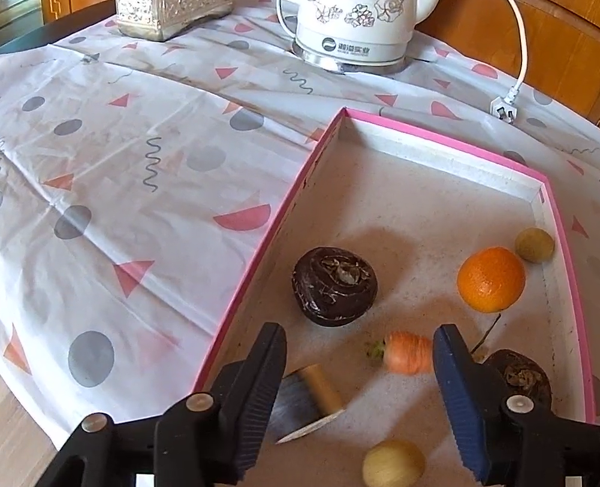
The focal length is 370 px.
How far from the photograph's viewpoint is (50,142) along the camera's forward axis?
0.280 meters

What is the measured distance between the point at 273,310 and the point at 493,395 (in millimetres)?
133

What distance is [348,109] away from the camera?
28.2 cm

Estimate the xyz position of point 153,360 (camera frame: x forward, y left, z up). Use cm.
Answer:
(17.1, 7.6, -5.8)

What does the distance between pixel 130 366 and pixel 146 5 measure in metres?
0.475

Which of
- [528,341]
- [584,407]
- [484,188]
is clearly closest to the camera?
[584,407]

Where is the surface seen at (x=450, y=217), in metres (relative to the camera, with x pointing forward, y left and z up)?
(0.251, -0.108, 0.019)

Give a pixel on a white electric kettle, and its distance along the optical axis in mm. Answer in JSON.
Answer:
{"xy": [361, 3], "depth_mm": 339}

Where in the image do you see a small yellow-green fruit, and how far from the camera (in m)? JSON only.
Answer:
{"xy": [534, 245], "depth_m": 0.219}

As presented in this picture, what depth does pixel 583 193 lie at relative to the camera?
0.992 ft

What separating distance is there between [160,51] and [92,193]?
0.903 ft

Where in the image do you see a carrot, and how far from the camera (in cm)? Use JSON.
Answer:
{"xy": [406, 351], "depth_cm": 16.3}

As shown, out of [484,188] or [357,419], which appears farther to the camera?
[484,188]

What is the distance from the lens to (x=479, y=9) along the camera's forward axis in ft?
1.286

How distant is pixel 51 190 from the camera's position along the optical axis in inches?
9.44

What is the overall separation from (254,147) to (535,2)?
42.7 cm

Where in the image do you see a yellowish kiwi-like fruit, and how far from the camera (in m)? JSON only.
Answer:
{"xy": [392, 467], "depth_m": 0.125}

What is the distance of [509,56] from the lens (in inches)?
16.14

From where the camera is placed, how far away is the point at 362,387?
0.169 metres

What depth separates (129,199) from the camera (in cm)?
24.0

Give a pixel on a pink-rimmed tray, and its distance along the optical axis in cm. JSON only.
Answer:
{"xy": [271, 239], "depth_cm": 19.6}

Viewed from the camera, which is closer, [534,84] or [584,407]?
[584,407]
